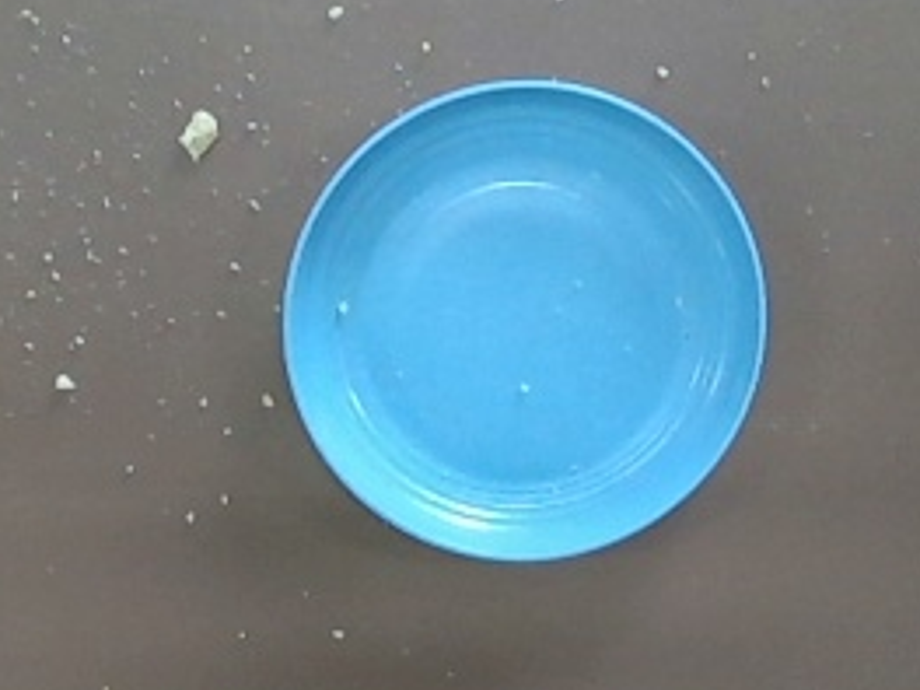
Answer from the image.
| camera-to-blue plate at (526, 316) distance | 0.574 metres |
| object width the blue plate at (526, 316) | 0.197 metres |
